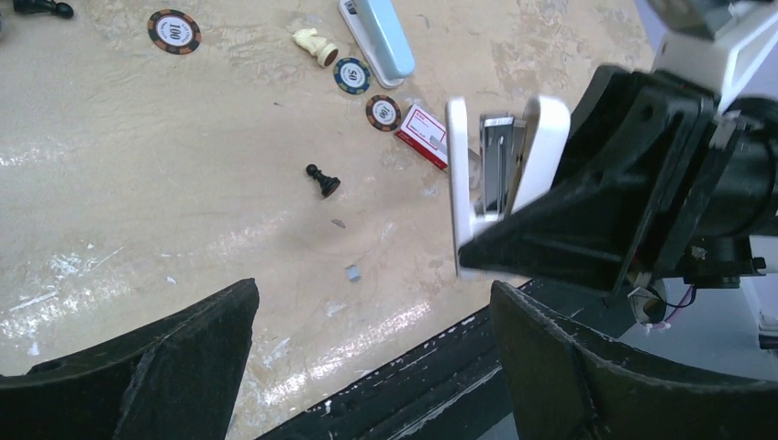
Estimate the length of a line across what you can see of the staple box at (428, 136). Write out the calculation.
Real span ≈ 4.0 cm
Edge pixels: (417, 151), (439, 123)
Span in pixels = √((439 − 417)² + (151 − 123)²) = 36 px
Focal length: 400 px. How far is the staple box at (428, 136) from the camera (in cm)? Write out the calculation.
Distance = focal length × real span ÷ span in pixels = 400 × 4.0 ÷ 36 = 44.4 cm
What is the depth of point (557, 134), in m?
0.18
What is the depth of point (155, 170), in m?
0.31
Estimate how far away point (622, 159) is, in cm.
16.5
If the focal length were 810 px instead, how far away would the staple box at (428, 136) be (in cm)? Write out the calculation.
Distance = focal length × real span ÷ span in pixels = 810 × 4.0 ÷ 36 = 90.0 cm
